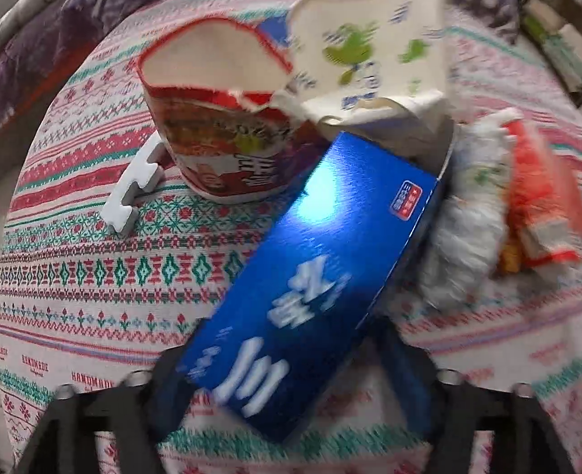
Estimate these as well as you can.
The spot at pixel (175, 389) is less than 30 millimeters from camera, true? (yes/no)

No

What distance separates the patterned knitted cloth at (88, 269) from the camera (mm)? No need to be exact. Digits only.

142

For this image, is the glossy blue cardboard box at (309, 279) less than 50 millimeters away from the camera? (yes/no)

No

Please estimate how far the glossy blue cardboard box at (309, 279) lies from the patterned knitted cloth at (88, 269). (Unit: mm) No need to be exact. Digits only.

147

